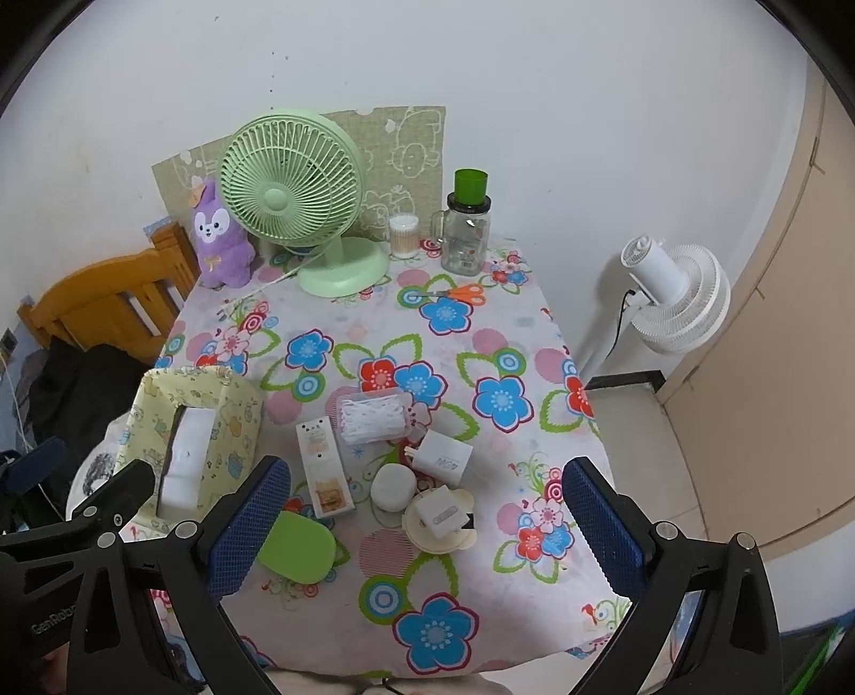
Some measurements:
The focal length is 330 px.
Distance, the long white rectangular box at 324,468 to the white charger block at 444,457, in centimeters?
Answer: Roughly 13.6 centimeters
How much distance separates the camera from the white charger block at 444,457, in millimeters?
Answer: Roughly 350 millimeters
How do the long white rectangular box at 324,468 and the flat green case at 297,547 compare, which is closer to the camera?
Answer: The flat green case
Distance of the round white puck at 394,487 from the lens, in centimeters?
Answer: Roughly 34.0 centimeters
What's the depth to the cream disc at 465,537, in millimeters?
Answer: Roughly 313 millimeters
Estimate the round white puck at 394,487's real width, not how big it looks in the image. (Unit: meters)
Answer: Roughly 0.048 meters
